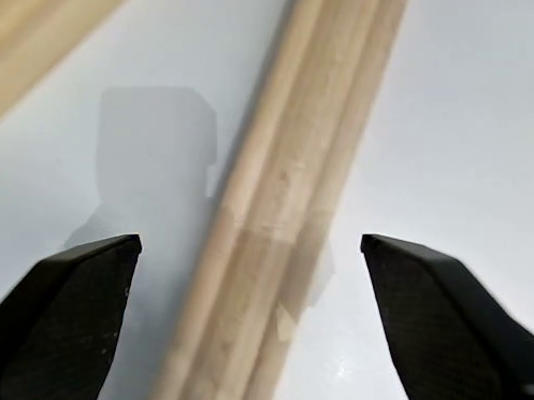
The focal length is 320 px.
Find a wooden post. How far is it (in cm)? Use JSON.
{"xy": [227, 355], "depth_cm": 10.6}
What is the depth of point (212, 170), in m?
0.137
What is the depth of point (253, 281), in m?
0.111
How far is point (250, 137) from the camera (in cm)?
12.1
